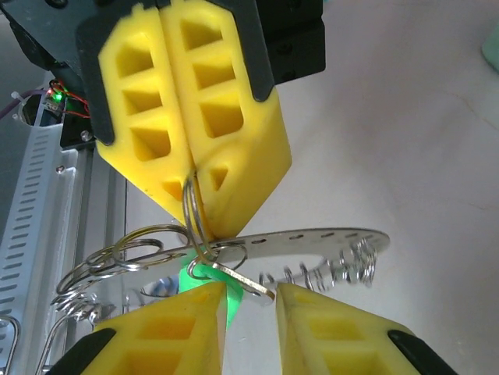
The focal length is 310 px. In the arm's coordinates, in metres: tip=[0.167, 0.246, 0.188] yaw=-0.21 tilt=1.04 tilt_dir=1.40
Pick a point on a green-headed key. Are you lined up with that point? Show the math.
Green-headed key: at (204, 272)
Spot straight below the gripper: (265, 350)
Error right in the picture: about -0.015 m
Error up in the picture: about 0.007 m
Picture right, in the arm's axes = (cos(yaw), sin(yaw)) = (cos(-0.21), sin(-0.21)) = (0.978, -0.208)
Picture up, in the arm's axes = (-sin(yaw), cos(yaw)) = (0.208, 0.978)
Move = error right * picture right + error up * picture up = -0.015 * (0.978, -0.208) + 0.007 * (0.208, 0.978) = (-0.013, 0.010) m
Target = tip + move = (0.167, 0.246) + (-0.013, 0.010) = (0.154, 0.256) m
Length of the move = sqrt((-0.013)^2 + 0.010^2) = 0.016 m
Lined up (within 0.02 m)? 0.016 < 0.02, so yes
